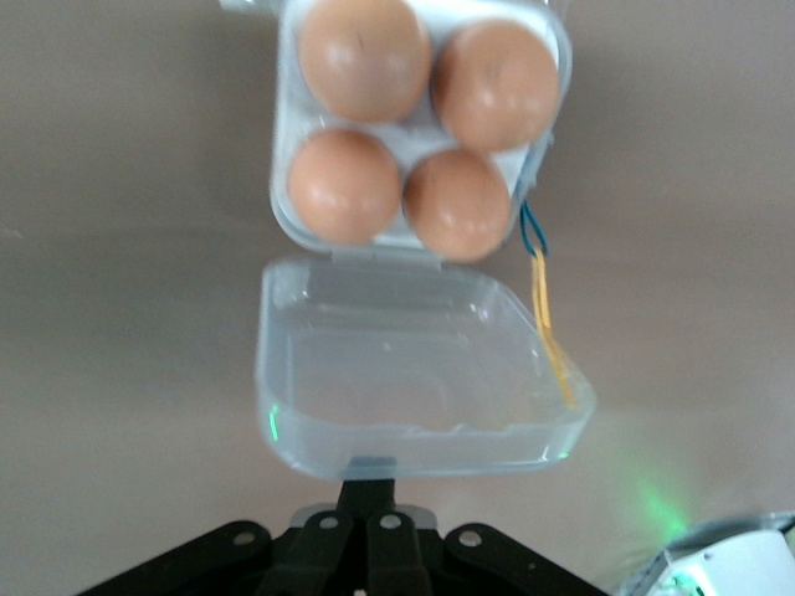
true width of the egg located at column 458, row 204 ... 40 millimetres
